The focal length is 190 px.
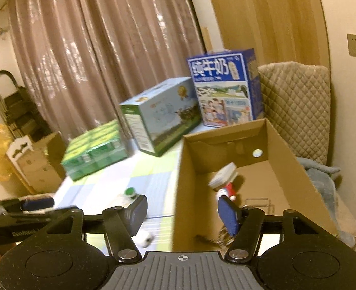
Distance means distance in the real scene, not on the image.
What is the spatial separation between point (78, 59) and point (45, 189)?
1.15 metres

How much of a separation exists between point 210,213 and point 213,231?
0.05 meters

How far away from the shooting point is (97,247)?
0.40 metres

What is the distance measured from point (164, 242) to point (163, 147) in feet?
1.21

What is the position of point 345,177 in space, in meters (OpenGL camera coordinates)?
(0.820, -0.147, -0.651)

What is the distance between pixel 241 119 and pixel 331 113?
0.55 meters

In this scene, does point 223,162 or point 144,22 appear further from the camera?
point 144,22

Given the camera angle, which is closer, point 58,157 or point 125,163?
point 125,163

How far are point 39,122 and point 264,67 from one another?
7.175 feet

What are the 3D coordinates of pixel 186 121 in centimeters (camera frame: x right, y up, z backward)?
(3.3, 9.3, -74.2)

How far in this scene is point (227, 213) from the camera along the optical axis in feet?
0.35

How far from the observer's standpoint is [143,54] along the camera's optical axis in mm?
1421

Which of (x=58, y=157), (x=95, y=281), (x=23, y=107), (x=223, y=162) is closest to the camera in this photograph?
(x=95, y=281)

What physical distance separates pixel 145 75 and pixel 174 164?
1.16 meters

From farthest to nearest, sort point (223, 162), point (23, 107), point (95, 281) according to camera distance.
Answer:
point (23, 107) > point (223, 162) > point (95, 281)

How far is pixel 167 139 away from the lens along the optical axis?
0.68m

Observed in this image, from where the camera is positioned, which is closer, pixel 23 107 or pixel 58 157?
pixel 58 157

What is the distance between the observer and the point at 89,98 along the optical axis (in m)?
1.62

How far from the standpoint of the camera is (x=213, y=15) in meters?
0.61

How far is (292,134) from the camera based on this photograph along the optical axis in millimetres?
706

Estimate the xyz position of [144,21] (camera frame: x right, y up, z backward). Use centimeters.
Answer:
(-26.9, 99.4, -127.9)

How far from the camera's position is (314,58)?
0.60 meters

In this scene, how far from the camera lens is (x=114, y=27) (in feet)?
4.27
